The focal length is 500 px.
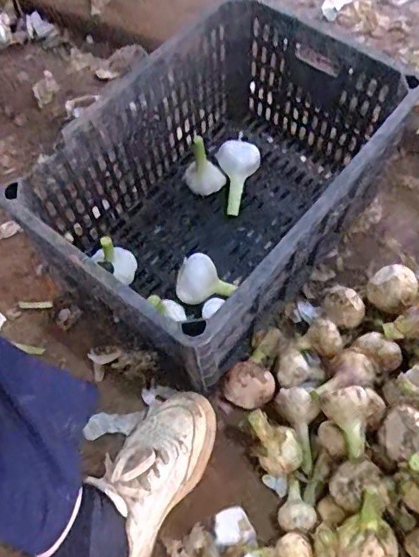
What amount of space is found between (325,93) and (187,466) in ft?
1.781

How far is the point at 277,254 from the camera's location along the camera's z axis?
50.9 centimetres

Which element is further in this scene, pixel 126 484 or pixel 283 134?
pixel 283 134

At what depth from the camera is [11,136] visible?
904 millimetres

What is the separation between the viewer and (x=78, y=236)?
0.711 metres

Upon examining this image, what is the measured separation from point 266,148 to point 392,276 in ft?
0.990

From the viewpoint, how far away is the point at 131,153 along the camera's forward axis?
718 millimetres

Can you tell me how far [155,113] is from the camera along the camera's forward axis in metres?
0.702

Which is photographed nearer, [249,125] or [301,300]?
[301,300]

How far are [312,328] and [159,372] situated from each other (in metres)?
0.215

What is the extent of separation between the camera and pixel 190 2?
3.373 ft

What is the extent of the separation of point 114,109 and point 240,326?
314 mm

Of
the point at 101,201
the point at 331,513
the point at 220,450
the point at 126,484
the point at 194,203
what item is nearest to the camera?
the point at 126,484

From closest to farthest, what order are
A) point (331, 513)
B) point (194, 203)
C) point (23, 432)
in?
1. point (23, 432)
2. point (331, 513)
3. point (194, 203)

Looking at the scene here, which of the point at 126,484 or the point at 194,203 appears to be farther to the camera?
the point at 194,203

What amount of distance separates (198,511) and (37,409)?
0.896 feet

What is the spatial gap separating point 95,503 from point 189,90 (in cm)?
57.0

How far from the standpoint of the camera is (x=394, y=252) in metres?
0.766

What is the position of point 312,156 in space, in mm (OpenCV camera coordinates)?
(167, -198, 810)

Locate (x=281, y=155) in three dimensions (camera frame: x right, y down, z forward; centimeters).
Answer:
(11.8, -20.0, 81.6)

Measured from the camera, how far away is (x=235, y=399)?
0.624m

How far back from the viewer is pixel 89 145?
24.69 inches

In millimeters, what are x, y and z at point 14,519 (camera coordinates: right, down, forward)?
(-172, 212, 438)
